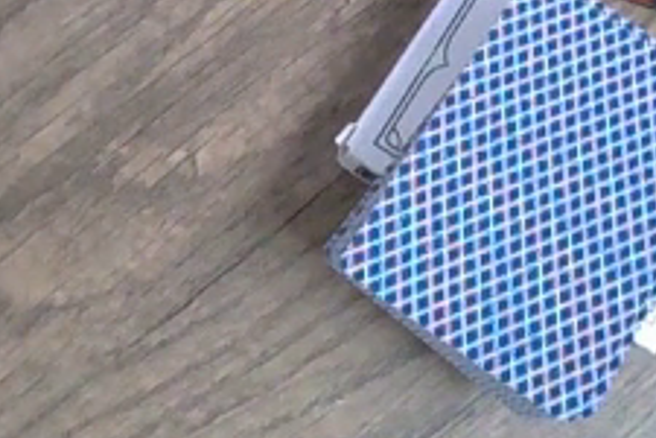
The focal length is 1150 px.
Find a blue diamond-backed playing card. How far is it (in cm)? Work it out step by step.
Location: (540, 211)
Edge pixels: (446, 352), (654, 38)
Size in pixels = √((654 − 446)² + (352 − 38)²) = 377 px
True size ≈ 8.7 cm
Depth = focal length × true size ÷ size in pixels = 1150 × 8.7 ÷ 377 = 26.5 cm
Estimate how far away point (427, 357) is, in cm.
28.4
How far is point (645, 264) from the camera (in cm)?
25.5
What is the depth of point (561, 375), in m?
0.248
